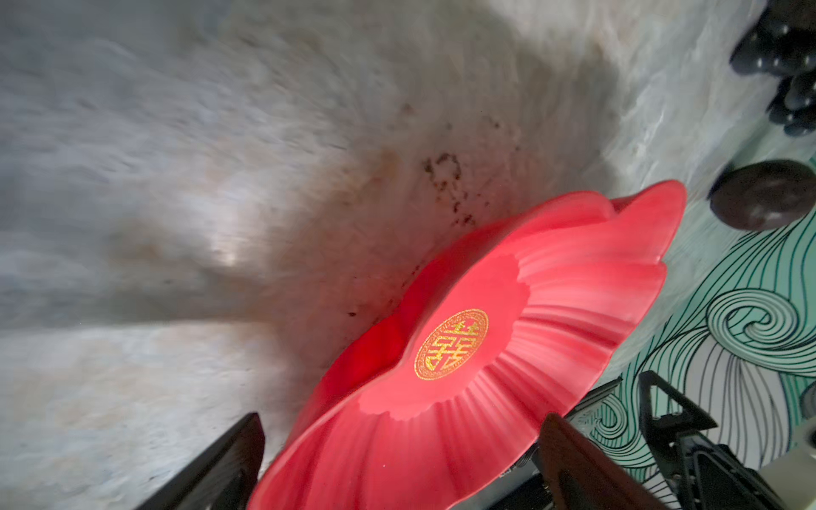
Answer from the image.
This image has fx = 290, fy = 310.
**does the gripper need to shift left to line up with the red flower-rimmed fruit bowl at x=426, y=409
Return a boolean.**
False

**Please estimate how far the red flower-rimmed fruit bowl lies ahead of the gripper tips along its pointing axis. In cm, please.**
7.0 centimeters.

